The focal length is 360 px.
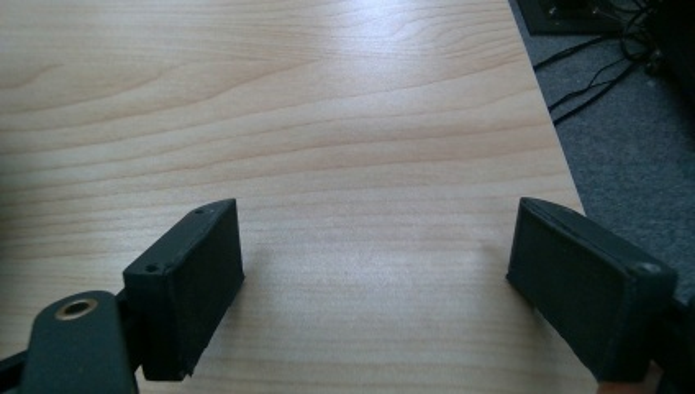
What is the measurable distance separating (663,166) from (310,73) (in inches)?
45.70

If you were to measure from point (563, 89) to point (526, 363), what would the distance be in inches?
48.11

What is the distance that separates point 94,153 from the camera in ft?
0.42

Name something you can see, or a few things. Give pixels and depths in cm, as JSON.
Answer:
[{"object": "grey floor", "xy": [640, 148], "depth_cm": 96.4}]

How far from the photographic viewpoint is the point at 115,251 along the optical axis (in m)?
0.11

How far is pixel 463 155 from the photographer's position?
12.4cm

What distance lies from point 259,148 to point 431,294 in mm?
76

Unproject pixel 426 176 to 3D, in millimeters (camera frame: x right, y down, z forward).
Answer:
(27, -7, 120)

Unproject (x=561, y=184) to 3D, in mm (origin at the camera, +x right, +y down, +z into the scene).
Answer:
(71, -4, 118)

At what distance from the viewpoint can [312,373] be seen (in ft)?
0.30

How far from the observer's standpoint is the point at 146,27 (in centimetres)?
16.1

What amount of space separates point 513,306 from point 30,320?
136 millimetres

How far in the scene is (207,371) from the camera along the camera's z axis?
93 millimetres

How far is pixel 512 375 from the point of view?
0.298 ft

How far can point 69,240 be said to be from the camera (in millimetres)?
111

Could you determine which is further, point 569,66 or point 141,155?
point 569,66

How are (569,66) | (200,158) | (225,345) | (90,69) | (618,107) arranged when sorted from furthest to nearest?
(569,66)
(618,107)
(90,69)
(200,158)
(225,345)

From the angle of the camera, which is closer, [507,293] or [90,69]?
[507,293]
